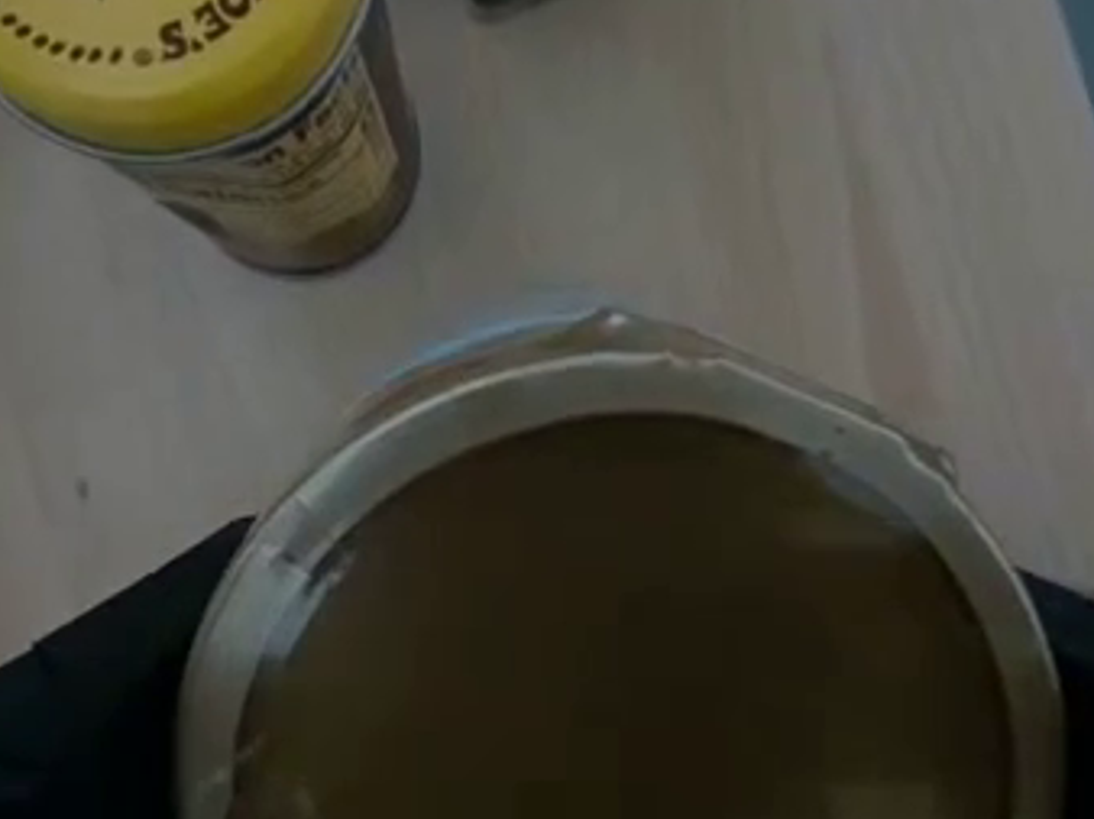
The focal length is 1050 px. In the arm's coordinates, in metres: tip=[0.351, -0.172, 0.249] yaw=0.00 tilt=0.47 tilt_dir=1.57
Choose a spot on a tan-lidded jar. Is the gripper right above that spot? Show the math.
Tan-lidded jar: pixel (626, 691)
Going straight down, the gripper lands at: (576, 562)
Error right in the picture ≈ -0.001 m
Error up in the picture ≈ -0.006 m
Picture right, in the arm's axes = (cos(yaw), sin(yaw)) = (cos(0.00), sin(0.00)) = (1.000, 0.000)
Picture up, in the arm's axes = (-sin(yaw), cos(yaw)) = (0.000, 1.000)
Move = error right × picture right + error up × picture up = -0.001 × (1.000, 0.000) + (-0.006) × (0.000, 1.000) = (-0.001, -0.006) m
Target = tip + move = (0.351, -0.172) + (-0.001, -0.006) = (0.350, -0.178) m
Distance to move = √((-0.001)² + (-0.006)²) = 0.006 m
Lined up (within 0.02 m)? 0.006 < 0.02, so yes
